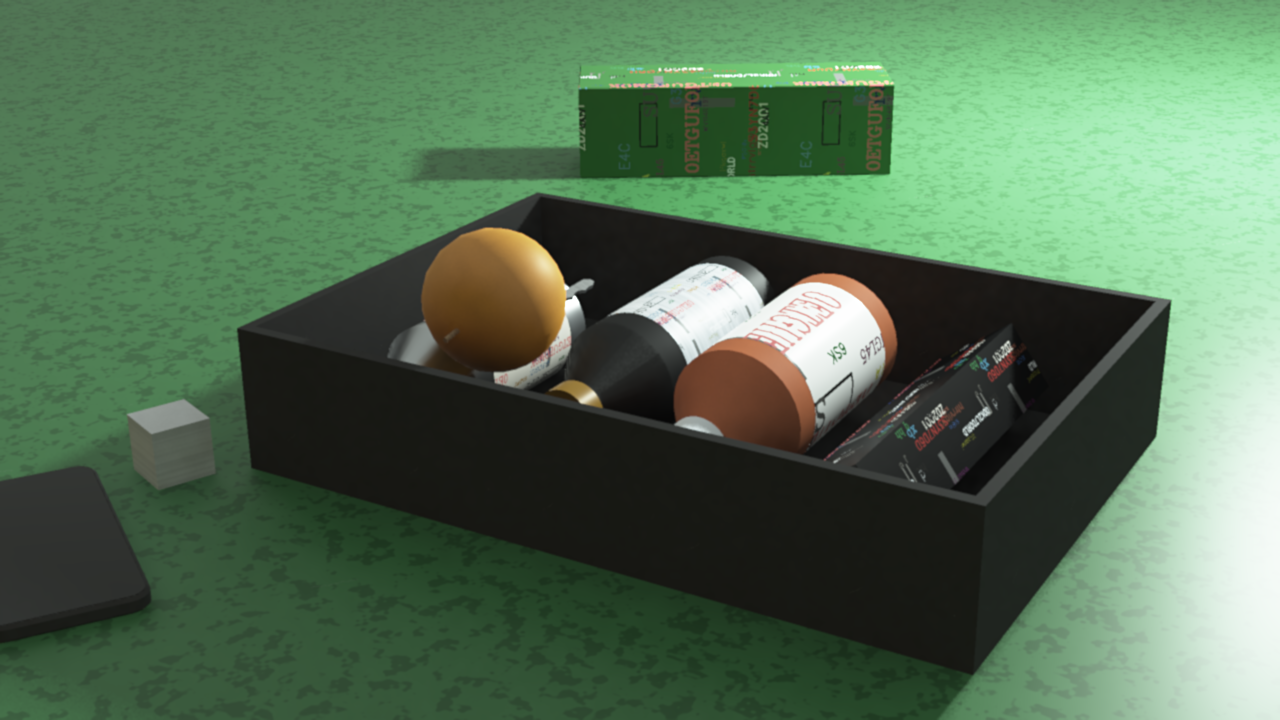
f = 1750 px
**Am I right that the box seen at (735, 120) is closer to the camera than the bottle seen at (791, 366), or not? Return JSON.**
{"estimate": false}

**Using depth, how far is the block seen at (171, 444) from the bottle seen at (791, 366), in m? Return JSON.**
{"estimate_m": 0.302}

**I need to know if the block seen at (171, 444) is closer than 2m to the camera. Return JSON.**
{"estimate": true}

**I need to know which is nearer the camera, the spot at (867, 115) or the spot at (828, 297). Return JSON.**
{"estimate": "spot at (828, 297)"}

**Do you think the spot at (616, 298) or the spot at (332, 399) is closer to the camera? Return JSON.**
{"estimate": "spot at (332, 399)"}

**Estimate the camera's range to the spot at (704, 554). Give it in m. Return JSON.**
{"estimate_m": 0.743}

